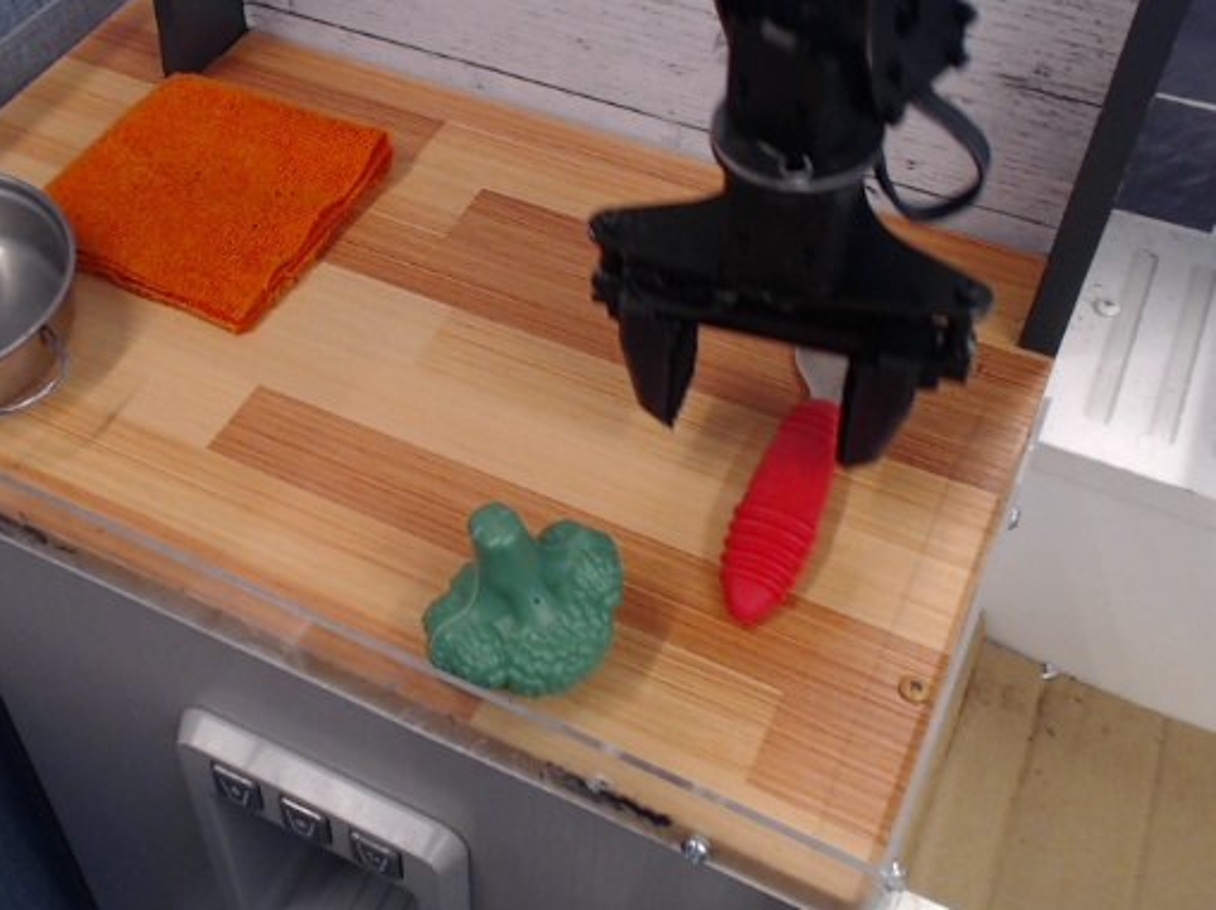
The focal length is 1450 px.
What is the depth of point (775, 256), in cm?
36.0
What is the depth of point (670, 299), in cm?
39.3
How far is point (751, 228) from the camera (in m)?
0.356
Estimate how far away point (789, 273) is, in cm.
36.2
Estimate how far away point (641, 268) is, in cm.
39.2
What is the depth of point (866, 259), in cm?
37.2
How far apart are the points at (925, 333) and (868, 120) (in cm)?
6.5
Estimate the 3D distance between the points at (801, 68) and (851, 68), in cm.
1.1
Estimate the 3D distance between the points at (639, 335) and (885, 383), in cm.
6.6
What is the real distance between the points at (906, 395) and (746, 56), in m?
0.107
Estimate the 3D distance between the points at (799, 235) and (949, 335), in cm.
5.3
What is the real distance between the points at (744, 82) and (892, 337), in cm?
8.6
